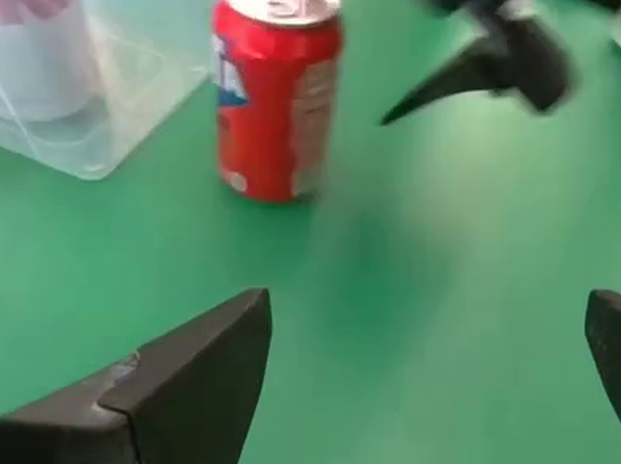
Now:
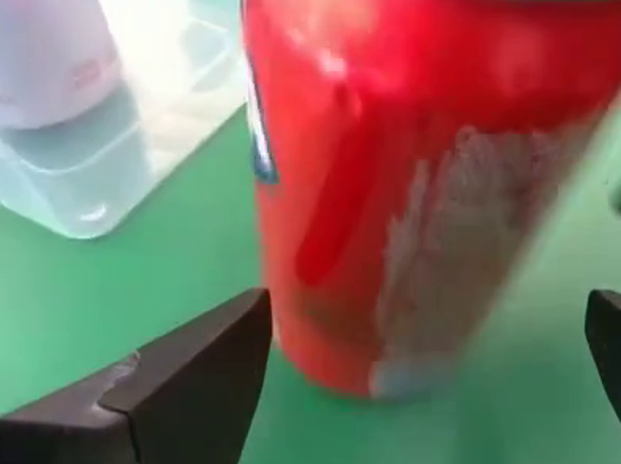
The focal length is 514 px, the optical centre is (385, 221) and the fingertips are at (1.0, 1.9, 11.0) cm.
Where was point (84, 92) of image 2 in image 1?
[79, 98]
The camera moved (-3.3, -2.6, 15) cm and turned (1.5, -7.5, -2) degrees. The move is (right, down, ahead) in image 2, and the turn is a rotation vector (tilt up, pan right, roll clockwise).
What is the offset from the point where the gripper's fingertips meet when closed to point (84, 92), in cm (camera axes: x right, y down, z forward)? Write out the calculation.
Match in image 1: (79, 98)
Lens distortion: small
Without the rotation = (79, 98) rotated by (-1.5, 7.5, 2) degrees = (169, 111)
Disparity in x = 169 − 84 = 85 px
Pixels from centre = 169 − 385 = -216 px
Depth = (focal length × move right − pixels from centre × move ahead) ÷ disparity = (514 × (-3.3) − (-216) × 15) ÷ 85 = (-1696.2 − (-3240)) ÷ 85 = 1543.8 ÷ 85 = 18.2 cm
Right of the camera = (x − centre x) × depth ÷ focal length = (84 − 385) × 18.2 ÷ 514 = -10.7 cm
Down from the camera = (y − centre y) × depth ÷ focal length = (92 − 221) × 18.2 ÷ 514 = -4.6 cm
Offset = (right, down, depth) − fingertips = (-10.7, -4.6, 18.2) − (1.0, 1.9, 11.0) = (-11.7, -6.5, 7.2) cm
Is that point where the fingertips would close? no
